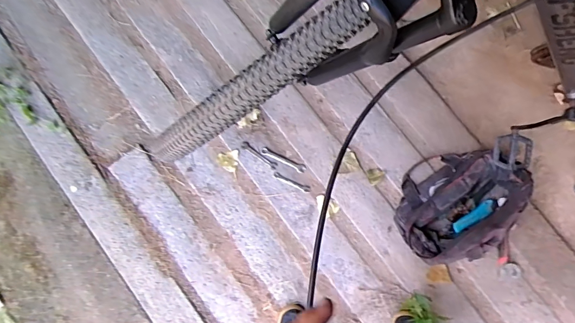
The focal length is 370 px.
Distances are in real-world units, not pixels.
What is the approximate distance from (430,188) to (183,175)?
0.67 metres

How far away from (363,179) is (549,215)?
1.750 ft

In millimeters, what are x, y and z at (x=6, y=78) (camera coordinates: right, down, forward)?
(-769, -228, 1025)

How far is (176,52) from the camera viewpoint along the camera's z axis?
41.99 inches

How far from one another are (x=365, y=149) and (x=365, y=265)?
1.054 ft

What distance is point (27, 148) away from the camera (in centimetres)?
101.7

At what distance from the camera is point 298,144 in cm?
105.9

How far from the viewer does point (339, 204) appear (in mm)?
1038

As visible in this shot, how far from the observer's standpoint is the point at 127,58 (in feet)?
3.45

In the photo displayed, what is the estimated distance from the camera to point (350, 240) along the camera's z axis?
103.4 centimetres

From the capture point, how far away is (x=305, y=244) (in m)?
1.03

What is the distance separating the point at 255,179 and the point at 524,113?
0.79m

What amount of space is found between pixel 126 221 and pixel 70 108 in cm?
35.2

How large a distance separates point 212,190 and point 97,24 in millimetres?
567

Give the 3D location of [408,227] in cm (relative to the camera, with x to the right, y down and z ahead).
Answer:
(31.6, 17.4, 97.9)

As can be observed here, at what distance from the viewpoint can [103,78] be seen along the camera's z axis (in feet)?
3.44

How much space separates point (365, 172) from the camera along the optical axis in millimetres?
1049

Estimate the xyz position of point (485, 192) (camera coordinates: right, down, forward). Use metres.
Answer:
(0.536, 0.084, 1.013)
